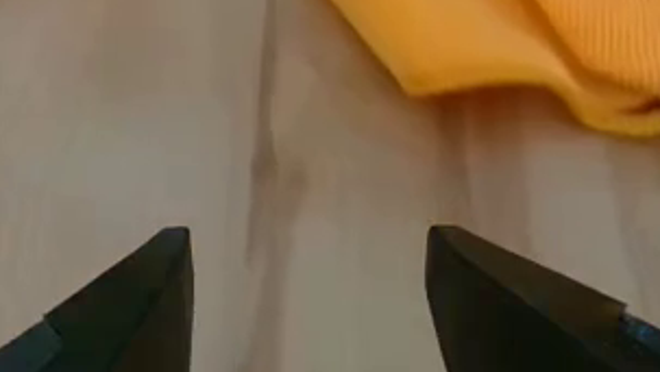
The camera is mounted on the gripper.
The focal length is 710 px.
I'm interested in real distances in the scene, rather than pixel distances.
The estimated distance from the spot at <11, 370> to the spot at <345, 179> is 126 millimeters.
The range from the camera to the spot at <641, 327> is 77 millimeters.
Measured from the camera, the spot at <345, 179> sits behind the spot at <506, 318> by 100 millimeters.
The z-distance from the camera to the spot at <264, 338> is 161 millimeters.
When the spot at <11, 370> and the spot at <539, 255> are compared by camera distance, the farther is the spot at <539, 255>.
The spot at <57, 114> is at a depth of 177 millimeters.
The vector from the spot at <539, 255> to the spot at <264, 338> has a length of 71 millimeters.
